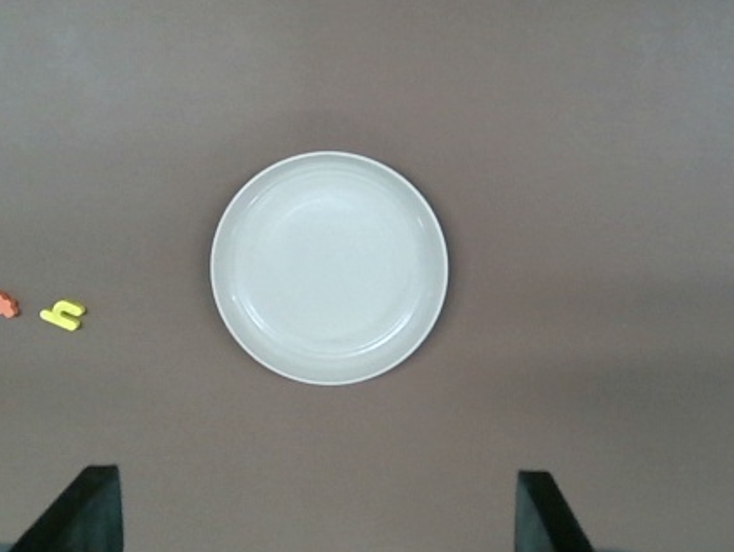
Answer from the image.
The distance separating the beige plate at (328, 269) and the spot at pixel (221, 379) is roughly 14.1 centimetres.
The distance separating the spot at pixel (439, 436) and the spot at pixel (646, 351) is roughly 19.7 centimetres.
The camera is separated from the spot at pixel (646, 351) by 59.3 centimetres.
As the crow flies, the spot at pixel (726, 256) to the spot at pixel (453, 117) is 26.5 centimetres.
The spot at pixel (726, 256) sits 57.6 centimetres from the camera.
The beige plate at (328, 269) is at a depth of 58.3 centimetres.
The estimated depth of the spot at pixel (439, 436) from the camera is 61.3 centimetres.
